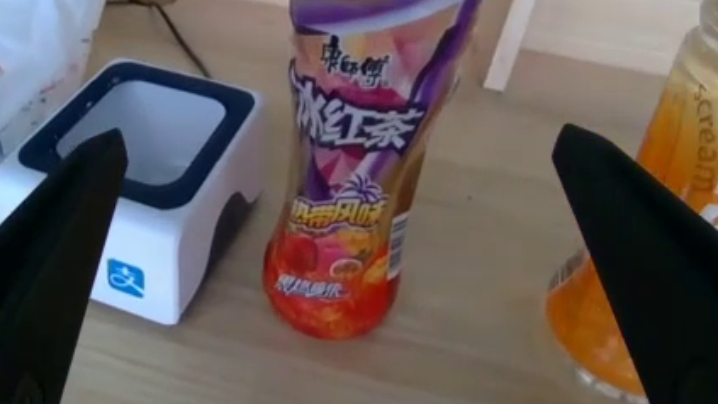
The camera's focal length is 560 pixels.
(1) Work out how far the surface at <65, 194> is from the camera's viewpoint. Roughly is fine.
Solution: Around 0.10 m.
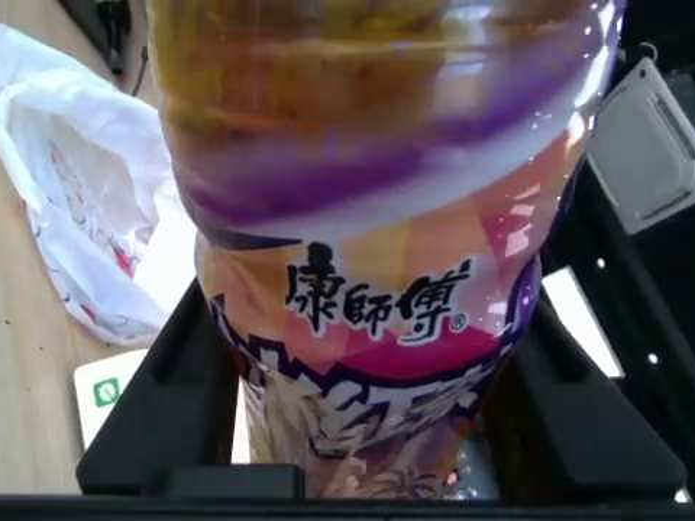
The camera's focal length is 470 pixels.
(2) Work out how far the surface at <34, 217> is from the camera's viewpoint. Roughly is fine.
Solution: Around 0.33 m.
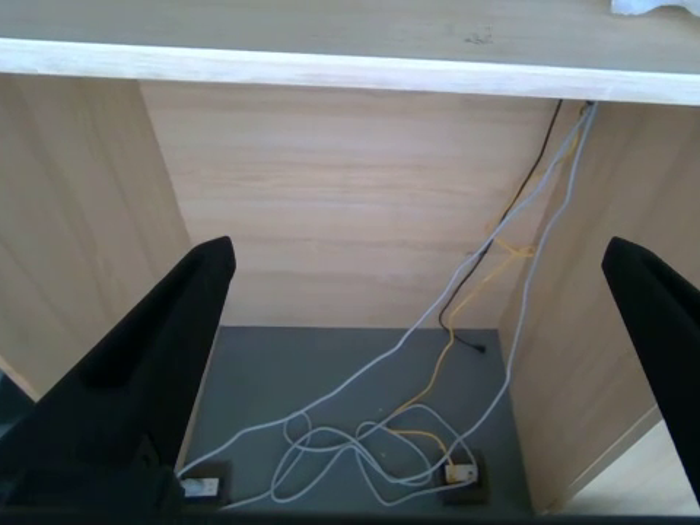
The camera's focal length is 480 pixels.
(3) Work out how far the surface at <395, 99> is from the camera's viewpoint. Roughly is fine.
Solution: Around 0.82 m.
